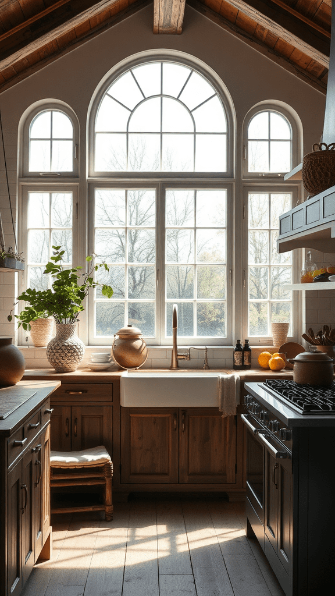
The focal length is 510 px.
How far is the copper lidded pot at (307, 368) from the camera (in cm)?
277.9
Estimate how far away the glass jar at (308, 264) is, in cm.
396.9
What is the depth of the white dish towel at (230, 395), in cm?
392.2
